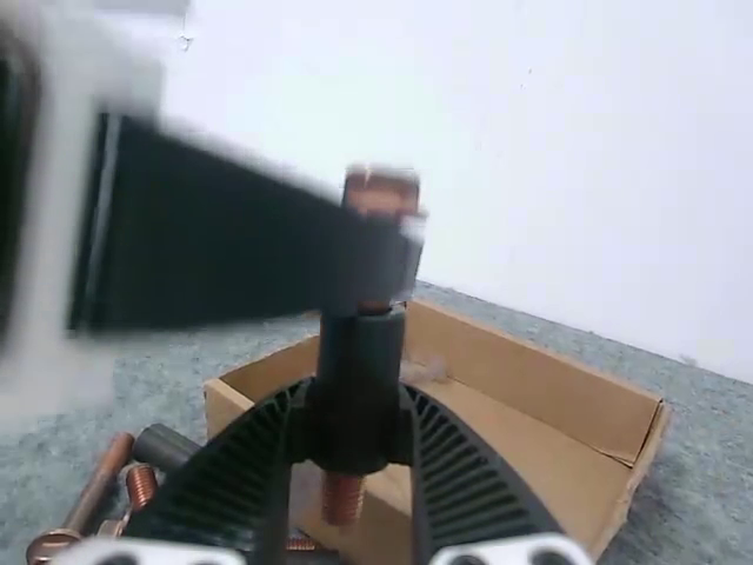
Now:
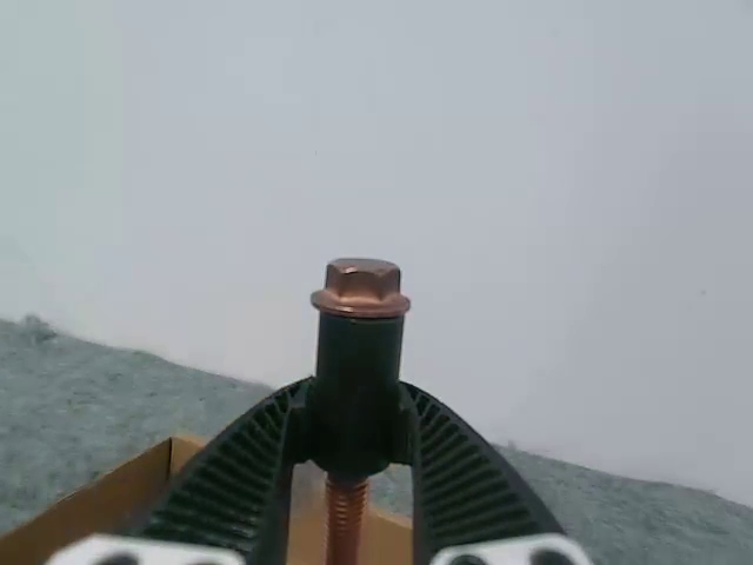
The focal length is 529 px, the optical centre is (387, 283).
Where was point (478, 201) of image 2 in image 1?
[689, 109]
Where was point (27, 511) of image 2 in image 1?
[288, 337]
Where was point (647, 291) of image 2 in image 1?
out of view
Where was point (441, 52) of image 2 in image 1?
out of view
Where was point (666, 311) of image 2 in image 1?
out of view
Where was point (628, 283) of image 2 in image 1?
out of view
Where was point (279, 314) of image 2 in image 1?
[471, 216]
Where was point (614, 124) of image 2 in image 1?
out of view
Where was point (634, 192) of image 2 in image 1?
out of view
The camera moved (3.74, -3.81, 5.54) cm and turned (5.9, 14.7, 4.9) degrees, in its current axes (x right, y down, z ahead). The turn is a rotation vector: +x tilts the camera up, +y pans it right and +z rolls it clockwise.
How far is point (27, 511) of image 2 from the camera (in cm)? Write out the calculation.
Same point in image 1: (288, 337)
Lens distortion: small
With the camera's turn undone = (288, 337) rotated by (-5.9, -14.7, -4.9) degrees = (142, 416)
Parallax in x = 142 − 27 = 115 px
Pixels from centre = 142 − 387 = -245 px
Depth = (focal length × move right − pixels from centre × move ahead) / parallax = (529 × 3.74 − (-245) × 5.54) / 115 = (1978.46 − (-1357.3)) / 115 = 3335.76 / 115 = 29.0 cm
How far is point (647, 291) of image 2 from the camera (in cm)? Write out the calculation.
Same point in image 1: out of view, so can't triangulate
Depth ≈ 37.8 cm
